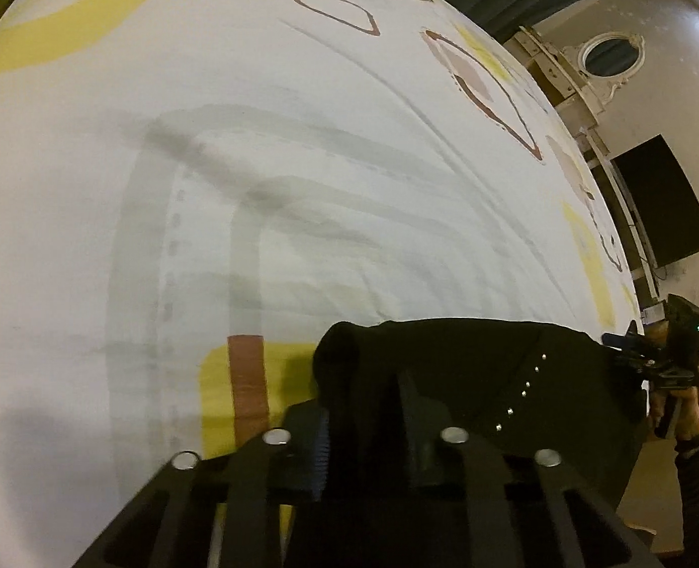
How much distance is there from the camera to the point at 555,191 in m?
0.391

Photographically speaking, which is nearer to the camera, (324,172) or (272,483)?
(272,483)

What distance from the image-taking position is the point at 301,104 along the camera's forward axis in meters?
0.158

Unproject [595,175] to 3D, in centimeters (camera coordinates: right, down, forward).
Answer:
(168.6, -78.8, 154.0)

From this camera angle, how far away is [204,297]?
101 millimetres

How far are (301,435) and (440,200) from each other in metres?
0.167

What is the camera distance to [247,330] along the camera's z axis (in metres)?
0.106

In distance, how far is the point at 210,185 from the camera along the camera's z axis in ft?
0.377

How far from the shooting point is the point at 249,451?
71mm

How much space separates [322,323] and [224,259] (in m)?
0.046

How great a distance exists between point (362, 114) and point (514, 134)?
31.7cm

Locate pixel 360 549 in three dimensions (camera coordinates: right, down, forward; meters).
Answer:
(0.002, 0.082, 0.070)

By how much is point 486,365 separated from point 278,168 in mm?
149

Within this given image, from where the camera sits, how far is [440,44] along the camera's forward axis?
372 mm

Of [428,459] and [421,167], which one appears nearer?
[428,459]

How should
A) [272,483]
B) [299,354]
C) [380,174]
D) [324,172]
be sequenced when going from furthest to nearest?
[380,174] → [324,172] → [299,354] → [272,483]

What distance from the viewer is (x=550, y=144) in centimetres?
53.5

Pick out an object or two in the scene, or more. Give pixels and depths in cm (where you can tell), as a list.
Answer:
- white bed sheet [313, 165]: 14.6 cm
- dark screen [665, 199]
